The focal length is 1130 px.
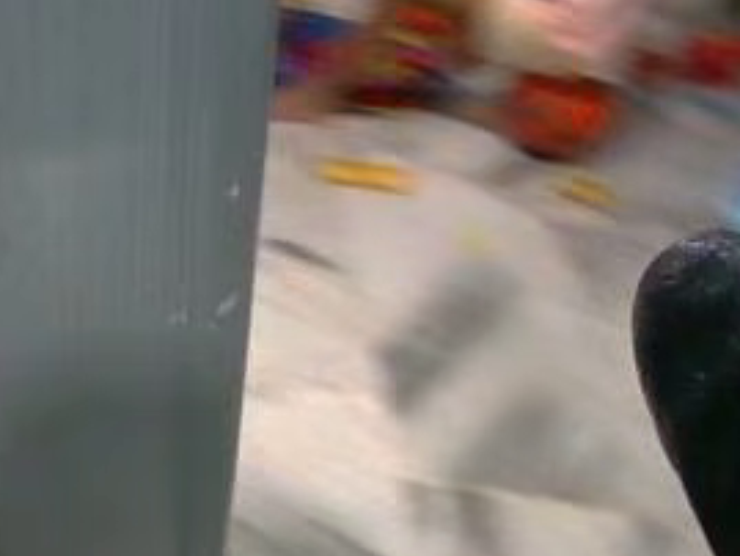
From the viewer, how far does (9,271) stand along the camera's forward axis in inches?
3.48

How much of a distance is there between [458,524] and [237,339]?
3.415ft

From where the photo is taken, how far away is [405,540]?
109.4 centimetres

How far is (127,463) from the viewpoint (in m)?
0.106

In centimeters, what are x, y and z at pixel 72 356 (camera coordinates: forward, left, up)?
(9.6, 2.6, -0.7)

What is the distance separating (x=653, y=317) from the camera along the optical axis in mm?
101

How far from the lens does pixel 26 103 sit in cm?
8.1

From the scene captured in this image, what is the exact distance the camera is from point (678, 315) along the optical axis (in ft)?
0.318

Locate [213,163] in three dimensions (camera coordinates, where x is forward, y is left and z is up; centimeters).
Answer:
(9.5, 1.4, 1.0)

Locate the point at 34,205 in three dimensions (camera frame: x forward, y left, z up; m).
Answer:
(0.086, 0.027, 0.006)

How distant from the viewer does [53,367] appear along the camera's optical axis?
0.313 feet

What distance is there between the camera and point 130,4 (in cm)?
8.0

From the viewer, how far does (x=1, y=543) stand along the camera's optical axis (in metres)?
0.105

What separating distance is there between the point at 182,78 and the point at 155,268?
1.8cm
